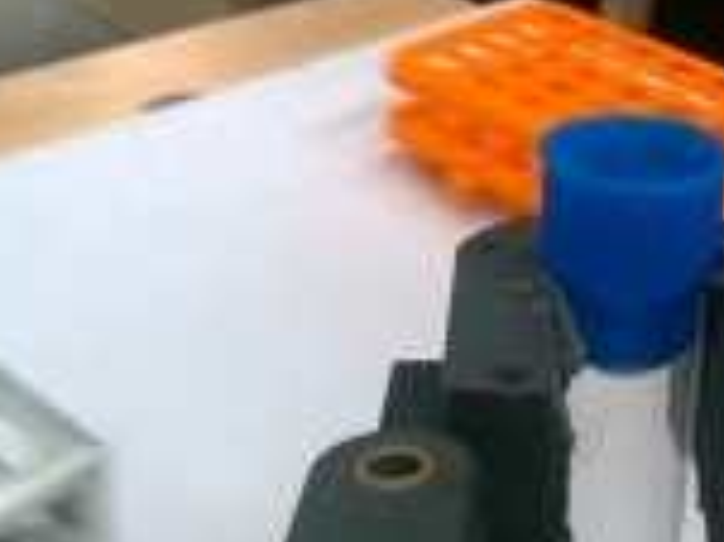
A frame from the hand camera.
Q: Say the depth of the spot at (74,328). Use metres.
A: roughly 0.349 metres
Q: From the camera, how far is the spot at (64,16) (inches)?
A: roughly 89.6 inches
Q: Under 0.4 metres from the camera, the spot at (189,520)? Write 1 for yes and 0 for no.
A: 1
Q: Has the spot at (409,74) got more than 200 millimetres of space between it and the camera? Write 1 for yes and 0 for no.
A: 1
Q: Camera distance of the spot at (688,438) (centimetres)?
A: roughly 10.2 centimetres
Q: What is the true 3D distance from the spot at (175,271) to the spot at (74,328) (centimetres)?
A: roughly 4.5 centimetres
